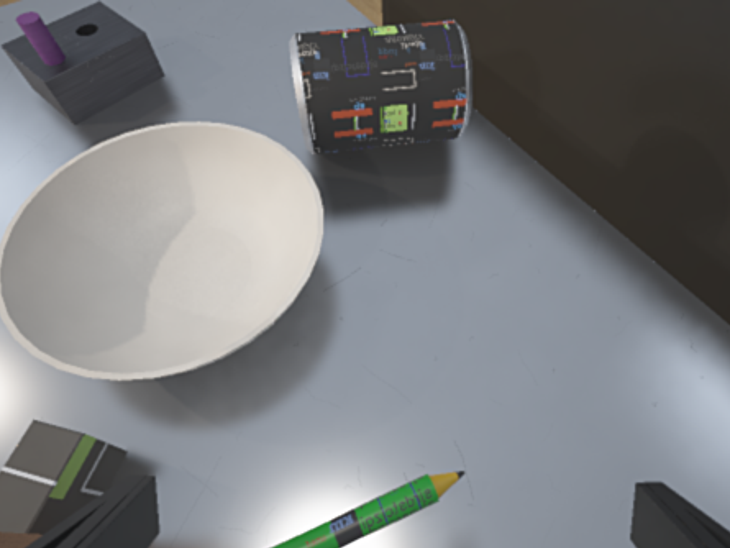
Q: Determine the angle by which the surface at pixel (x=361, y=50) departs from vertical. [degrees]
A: 75°.
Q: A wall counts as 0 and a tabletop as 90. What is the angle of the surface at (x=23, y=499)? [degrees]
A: 90°.
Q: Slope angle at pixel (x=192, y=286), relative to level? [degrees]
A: 0°.
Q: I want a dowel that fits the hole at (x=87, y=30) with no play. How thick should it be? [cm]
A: 1.6 cm.
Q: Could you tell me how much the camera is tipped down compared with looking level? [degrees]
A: 58°.
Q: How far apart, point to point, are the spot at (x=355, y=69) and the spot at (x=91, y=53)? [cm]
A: 20.4 cm.
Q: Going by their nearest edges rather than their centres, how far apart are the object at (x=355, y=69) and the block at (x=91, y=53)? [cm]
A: 12.2 cm.
